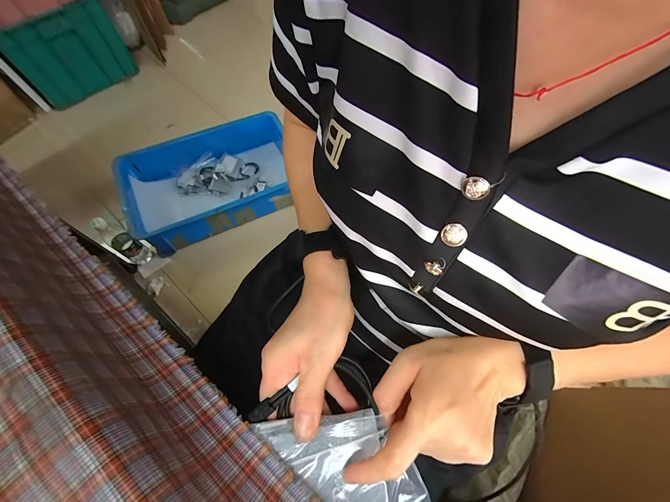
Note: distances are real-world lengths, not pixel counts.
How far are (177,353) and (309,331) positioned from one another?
11.3 cm

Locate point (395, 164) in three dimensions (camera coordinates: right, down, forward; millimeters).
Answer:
(39, -56, 184)

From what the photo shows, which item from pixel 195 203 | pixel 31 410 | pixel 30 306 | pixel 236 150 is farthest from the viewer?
pixel 236 150

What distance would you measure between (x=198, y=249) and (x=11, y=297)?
86.4cm

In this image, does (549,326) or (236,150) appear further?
(236,150)

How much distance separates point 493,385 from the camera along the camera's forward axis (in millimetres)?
218

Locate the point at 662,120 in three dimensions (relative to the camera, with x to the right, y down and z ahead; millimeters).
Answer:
(134, -53, 117)

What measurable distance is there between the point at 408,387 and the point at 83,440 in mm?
197

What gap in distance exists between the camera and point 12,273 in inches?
7.63

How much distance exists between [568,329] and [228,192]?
113.1cm

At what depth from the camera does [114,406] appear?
0.162 metres

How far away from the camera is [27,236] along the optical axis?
249 mm

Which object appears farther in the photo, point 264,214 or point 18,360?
point 264,214

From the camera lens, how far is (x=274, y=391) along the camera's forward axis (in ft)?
0.746

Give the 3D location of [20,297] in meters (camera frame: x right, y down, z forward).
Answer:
(-0.199, 0.029, 0.181)

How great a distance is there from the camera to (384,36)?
0.159 meters

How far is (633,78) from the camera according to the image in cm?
11.9

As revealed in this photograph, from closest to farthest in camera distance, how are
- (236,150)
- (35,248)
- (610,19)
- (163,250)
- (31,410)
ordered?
(610,19)
(31,410)
(35,248)
(163,250)
(236,150)

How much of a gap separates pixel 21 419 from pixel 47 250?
173mm

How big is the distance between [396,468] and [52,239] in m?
0.352

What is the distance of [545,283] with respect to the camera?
0.559 feet

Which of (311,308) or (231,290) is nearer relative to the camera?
(311,308)

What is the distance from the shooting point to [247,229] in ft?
3.448
